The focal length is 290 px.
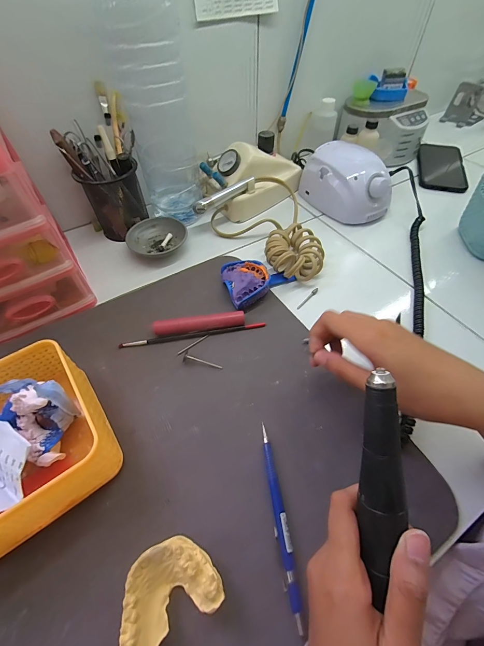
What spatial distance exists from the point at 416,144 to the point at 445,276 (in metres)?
0.29

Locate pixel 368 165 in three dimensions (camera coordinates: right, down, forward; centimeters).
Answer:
(19.9, -24.8, 45.4)

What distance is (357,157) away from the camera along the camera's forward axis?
0.47 metres

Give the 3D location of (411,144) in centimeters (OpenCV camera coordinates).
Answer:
(33.0, -34.7, 56.1)

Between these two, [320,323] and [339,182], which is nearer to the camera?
[320,323]

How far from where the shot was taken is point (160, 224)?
45.5 cm

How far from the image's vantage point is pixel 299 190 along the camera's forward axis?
53.2 cm

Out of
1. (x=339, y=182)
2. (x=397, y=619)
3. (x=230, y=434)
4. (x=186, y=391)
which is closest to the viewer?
(x=397, y=619)

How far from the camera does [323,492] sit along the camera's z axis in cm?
24.1

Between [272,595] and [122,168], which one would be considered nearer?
[272,595]

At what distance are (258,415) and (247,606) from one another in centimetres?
13.7

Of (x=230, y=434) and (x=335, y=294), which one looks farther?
(x=335, y=294)

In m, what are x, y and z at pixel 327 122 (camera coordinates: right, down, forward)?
(0.170, -0.396, 0.571)

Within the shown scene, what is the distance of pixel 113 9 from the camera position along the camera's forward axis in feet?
0.94

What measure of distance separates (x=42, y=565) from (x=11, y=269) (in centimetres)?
26.8

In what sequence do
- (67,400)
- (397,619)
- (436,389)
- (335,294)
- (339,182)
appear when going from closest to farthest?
1. (397,619)
2. (436,389)
3. (67,400)
4. (335,294)
5. (339,182)

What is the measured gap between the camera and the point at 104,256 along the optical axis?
0.44 metres

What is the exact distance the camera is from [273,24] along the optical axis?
0.43m

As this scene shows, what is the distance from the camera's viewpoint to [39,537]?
226 mm

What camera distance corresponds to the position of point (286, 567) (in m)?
0.21

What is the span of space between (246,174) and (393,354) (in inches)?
14.76

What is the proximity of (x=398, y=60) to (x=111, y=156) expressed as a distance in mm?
595

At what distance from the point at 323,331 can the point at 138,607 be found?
23.6cm
